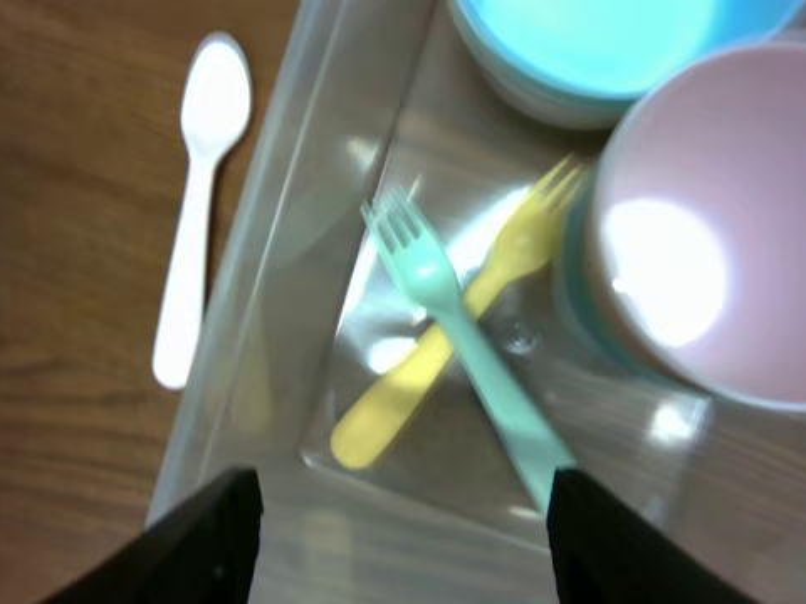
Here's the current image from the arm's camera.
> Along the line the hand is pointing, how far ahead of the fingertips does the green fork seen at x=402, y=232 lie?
0.156 meters
